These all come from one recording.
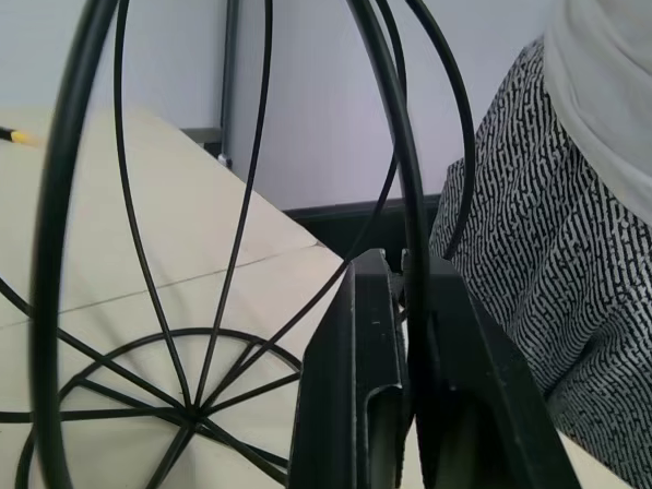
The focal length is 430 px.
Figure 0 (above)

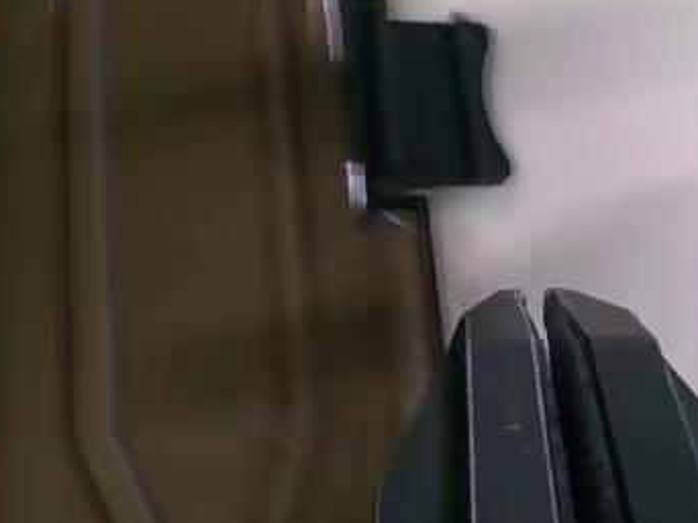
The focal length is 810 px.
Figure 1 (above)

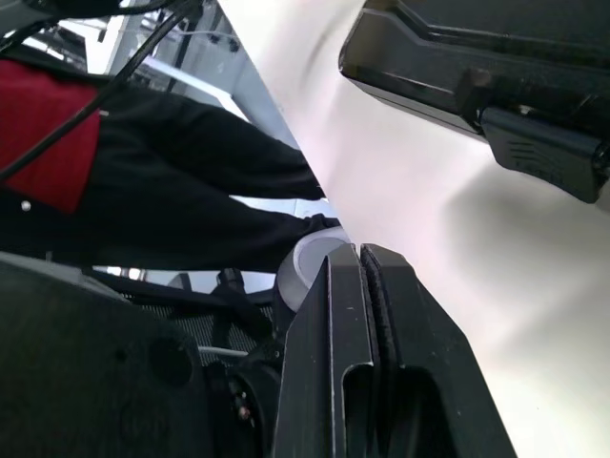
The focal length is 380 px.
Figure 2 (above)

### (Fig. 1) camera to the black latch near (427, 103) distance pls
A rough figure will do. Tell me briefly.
Around 13 centimeters.

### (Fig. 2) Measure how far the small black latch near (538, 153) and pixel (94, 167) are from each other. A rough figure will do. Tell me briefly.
approx 65 centimeters

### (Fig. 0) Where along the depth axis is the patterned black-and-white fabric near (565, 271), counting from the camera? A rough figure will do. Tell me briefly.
Somewhere near 34 centimeters.

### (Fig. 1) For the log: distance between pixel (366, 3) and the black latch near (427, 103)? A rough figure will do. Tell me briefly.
Approximately 2 centimeters.

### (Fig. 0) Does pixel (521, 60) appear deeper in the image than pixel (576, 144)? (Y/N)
Y

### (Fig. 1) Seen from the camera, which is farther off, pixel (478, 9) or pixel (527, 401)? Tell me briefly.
It's pixel (478, 9).

